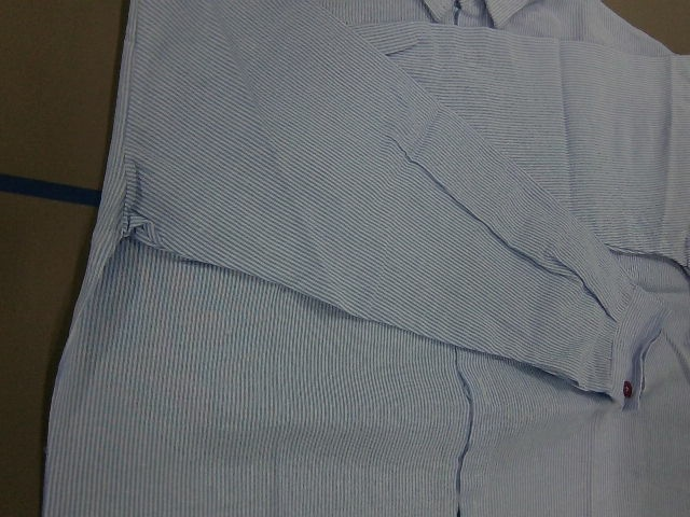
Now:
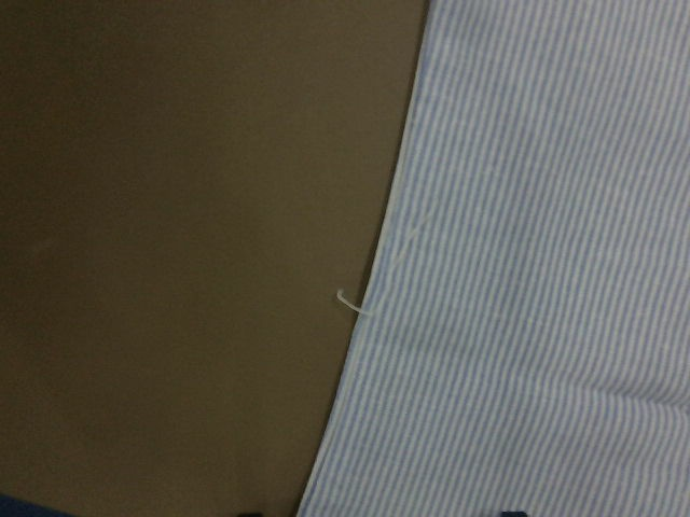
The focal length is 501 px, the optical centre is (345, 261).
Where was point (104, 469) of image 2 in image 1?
out of view
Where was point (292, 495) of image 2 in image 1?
out of view
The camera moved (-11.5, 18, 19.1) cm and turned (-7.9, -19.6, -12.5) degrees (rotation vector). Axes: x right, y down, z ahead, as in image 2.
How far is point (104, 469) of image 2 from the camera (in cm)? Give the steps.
Match in image 1: out of view, so can't triangulate
Depth by eye ≈ 14.3 cm
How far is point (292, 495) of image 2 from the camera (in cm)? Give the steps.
Match in image 1: out of view, so can't triangulate
Depth by eye ≈ 14.6 cm
